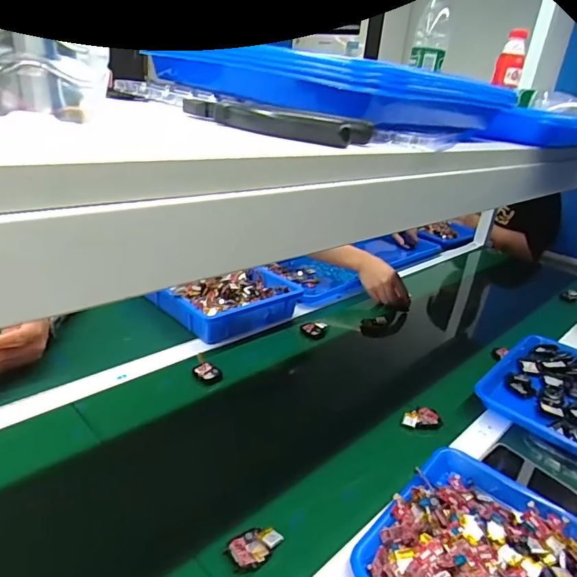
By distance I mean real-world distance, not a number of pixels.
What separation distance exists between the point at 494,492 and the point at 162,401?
1.531 feet

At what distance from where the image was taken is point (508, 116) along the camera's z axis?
452mm

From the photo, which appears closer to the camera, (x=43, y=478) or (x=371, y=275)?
(x=43, y=478)

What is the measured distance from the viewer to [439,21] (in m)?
0.83

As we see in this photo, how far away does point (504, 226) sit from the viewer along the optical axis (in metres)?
1.85

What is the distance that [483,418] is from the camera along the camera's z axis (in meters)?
0.72

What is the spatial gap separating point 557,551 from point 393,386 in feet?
4.19

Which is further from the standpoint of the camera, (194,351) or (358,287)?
(358,287)

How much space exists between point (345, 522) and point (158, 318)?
0.52m

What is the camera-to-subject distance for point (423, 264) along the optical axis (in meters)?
1.46

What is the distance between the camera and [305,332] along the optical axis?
91.2 cm

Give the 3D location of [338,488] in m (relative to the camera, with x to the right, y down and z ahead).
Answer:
(0.059, 0.236, 0.541)

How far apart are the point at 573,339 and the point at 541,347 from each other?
0.28m

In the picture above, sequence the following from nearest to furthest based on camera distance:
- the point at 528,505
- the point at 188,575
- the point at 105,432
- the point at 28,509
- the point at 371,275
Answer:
the point at 188,575
the point at 528,505
the point at 105,432
the point at 28,509
the point at 371,275

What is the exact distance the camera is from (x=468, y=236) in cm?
155.3

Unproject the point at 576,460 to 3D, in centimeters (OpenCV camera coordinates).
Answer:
(40.0, 23.8, 63.6)

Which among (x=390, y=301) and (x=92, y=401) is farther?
(x=390, y=301)

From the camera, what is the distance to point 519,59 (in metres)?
1.08

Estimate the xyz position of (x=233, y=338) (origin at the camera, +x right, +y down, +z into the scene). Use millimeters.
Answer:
(-102, 93, 849)

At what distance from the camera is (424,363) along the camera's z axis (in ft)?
6.00

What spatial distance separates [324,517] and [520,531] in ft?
0.73

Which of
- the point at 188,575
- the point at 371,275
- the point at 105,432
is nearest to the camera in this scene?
the point at 188,575

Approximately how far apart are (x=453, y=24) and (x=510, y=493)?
2.45 metres
